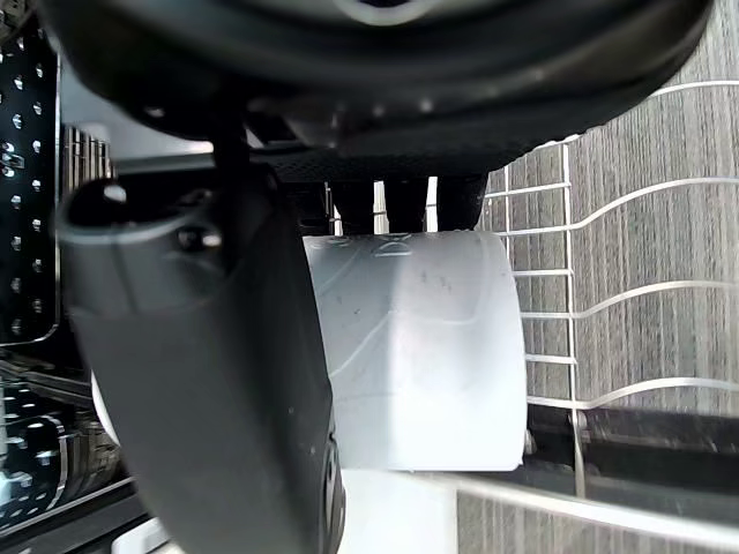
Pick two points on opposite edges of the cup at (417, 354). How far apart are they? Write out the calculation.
Actual size ≈ 6.5 cm
Endpoints: (412, 233), (422, 470)
Size in pixels = √((422 − 412)² + (470 − 233)²) = 237 px
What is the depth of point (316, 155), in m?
0.071
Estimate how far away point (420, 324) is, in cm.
8.9
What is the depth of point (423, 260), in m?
0.098
